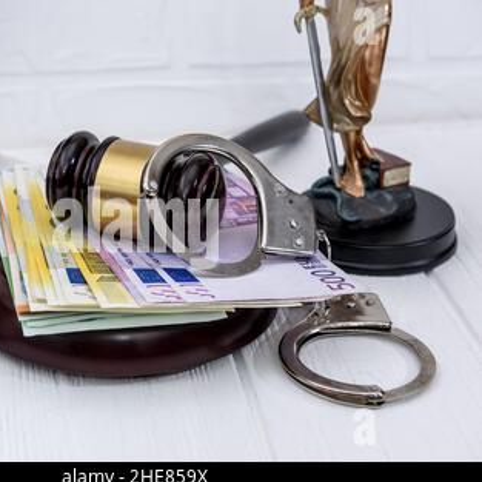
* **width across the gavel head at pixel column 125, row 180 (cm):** 4.4
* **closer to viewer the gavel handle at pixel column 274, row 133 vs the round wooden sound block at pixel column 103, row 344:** round wooden sound block
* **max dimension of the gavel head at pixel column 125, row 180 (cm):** 8.7
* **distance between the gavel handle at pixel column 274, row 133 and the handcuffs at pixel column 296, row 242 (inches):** 8.9
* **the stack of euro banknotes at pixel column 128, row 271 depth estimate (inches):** 31.5
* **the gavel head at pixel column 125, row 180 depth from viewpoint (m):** 0.822
